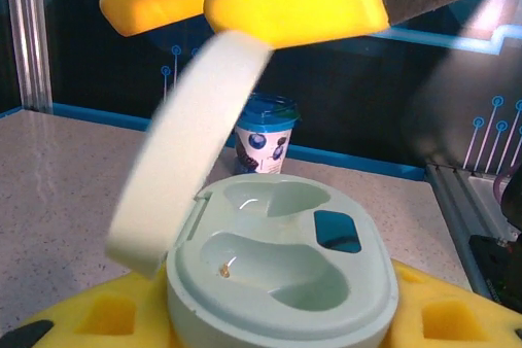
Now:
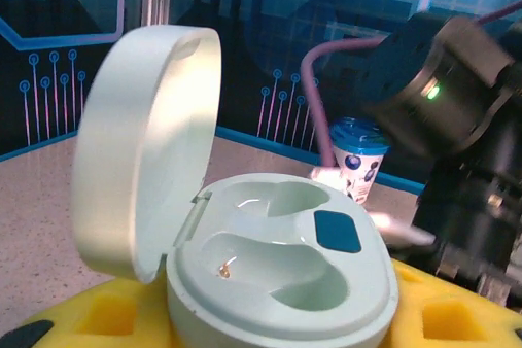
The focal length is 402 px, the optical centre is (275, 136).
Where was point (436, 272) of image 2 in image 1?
hidden
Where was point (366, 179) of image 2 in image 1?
[274, 157]
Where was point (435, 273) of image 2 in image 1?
hidden
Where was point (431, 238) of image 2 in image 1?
hidden
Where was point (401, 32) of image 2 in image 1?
moved
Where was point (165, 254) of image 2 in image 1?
on the gripper
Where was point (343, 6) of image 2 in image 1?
out of view
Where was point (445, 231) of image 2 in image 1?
hidden
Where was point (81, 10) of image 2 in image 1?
out of view
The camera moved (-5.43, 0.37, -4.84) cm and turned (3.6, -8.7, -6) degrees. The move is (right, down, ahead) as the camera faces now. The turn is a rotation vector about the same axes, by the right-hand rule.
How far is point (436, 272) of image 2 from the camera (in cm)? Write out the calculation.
In image 1: hidden, so can't triangulate
Depth ≈ 19.0 cm
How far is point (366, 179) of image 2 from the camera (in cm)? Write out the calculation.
In image 1: (274, 157)
Lens distortion: small
Corrected for the turn = (274, 157) rotated by (-3.6, 8.7, 6) degrees = (332, 186)
Shift in x = 332 - 366 = -34 px
Pixels from centre = 332 - 275 = 57 px
Depth = (focal length × move right - pixels from centre × move ahead) / shift = (402 × (-5.43) - 57 × (-4.84)) / (-34) = (-2182.86 - (-275.88)) / (-34) = -1906.98 / (-34) = 56.1 cm
